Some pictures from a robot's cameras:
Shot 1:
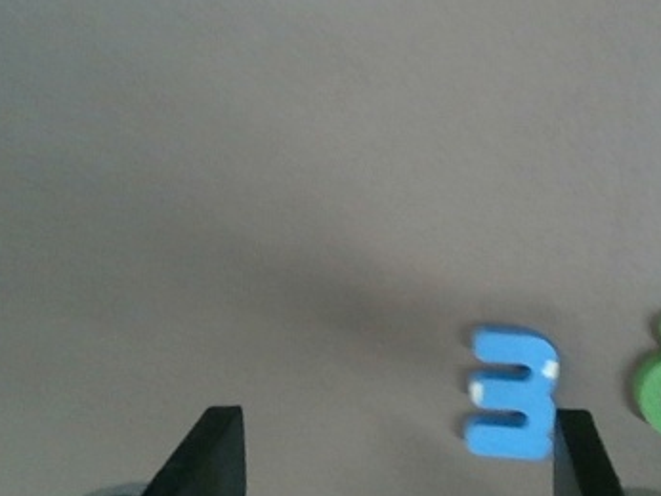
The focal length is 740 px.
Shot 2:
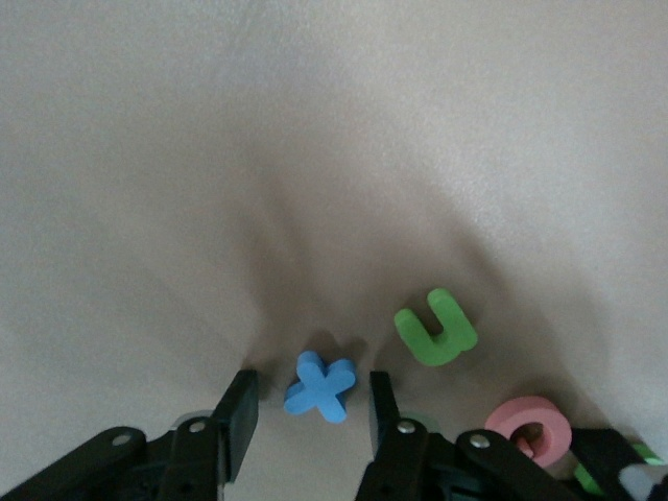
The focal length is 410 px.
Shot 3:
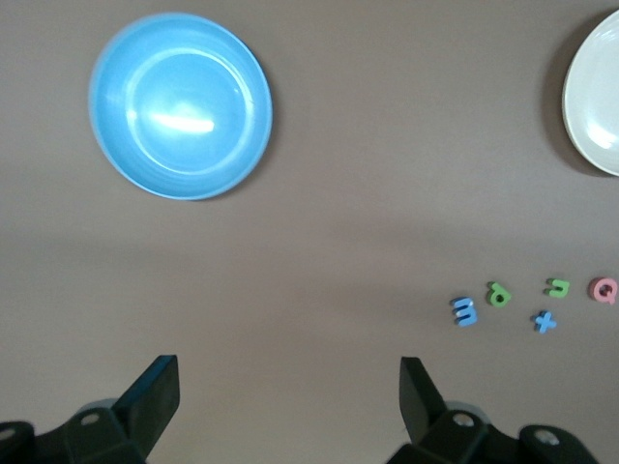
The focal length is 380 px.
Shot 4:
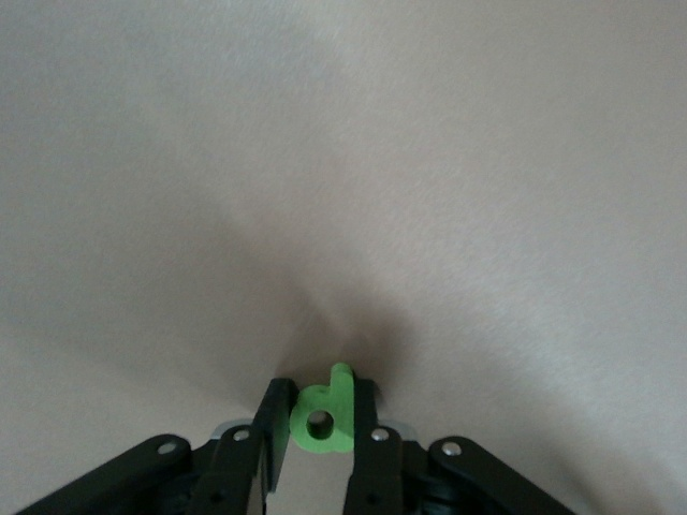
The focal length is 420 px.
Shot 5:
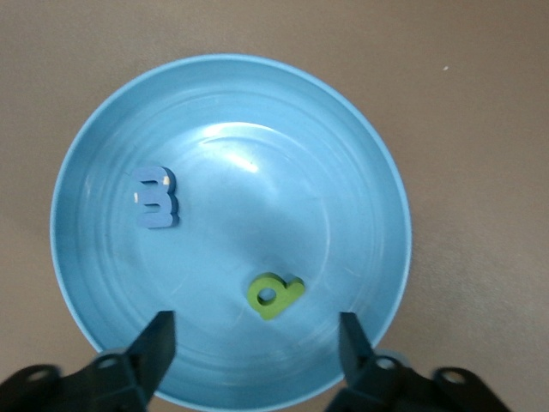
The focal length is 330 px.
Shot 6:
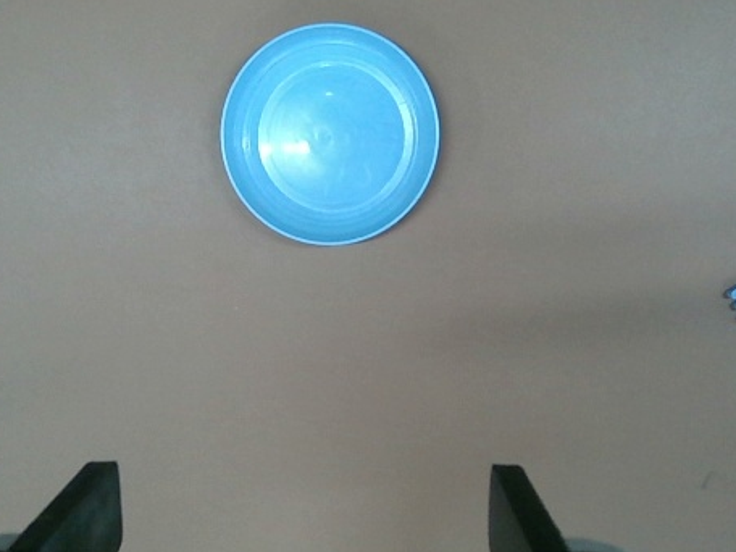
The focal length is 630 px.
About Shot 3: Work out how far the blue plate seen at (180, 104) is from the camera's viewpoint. Depth: 43.7 cm.
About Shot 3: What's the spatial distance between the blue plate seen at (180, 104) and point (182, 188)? I'd say 9.8 cm.
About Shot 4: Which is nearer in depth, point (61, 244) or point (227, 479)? Point (227, 479) is closer.
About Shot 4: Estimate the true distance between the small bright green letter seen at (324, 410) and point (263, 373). I'd say 2.7 cm.
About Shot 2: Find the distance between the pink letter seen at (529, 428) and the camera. The depth is 16.7 cm.
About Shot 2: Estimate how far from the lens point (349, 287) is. Close to 14.5 cm.
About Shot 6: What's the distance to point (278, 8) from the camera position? Somewhere near 57.6 cm.
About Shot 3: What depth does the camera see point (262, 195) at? About 46.1 cm from the camera.
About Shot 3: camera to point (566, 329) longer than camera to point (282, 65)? Yes.
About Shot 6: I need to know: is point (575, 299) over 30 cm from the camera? Yes.
